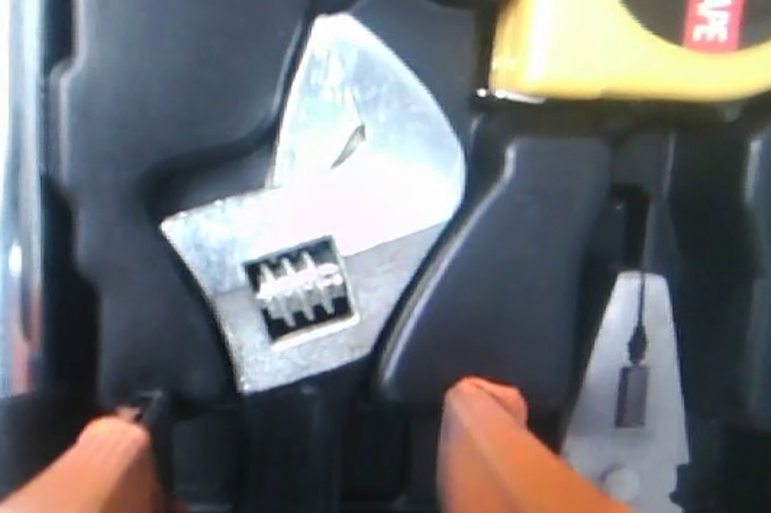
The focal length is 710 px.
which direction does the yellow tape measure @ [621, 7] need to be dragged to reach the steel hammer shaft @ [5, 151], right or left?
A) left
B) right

A

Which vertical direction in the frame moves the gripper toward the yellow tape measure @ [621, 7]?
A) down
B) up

B

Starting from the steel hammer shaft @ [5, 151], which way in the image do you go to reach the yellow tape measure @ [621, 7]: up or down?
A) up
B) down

A

